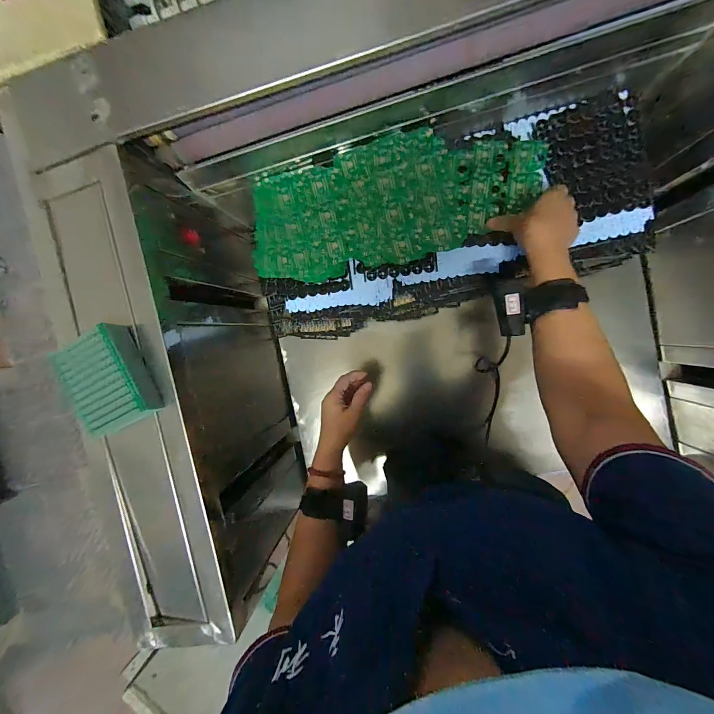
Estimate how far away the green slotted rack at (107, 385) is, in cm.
37.2
